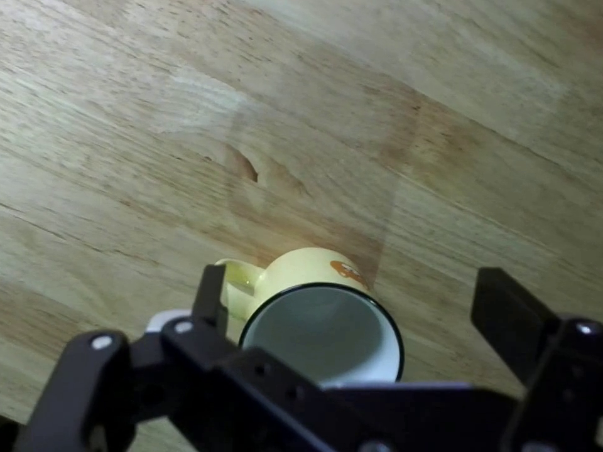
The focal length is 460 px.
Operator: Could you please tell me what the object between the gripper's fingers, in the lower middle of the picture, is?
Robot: A yellow mug with a dark rim
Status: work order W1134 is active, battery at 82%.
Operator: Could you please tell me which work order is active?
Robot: The active work order is W1134.
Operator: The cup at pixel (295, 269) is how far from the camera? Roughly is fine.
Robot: 282 millimeters.
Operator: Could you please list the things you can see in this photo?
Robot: A mug, a wooden surface and parts of a black gripper are in view.
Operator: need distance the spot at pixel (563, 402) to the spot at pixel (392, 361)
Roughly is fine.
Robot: 187 millimeters.
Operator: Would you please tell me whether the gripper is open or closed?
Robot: The gripper is open.
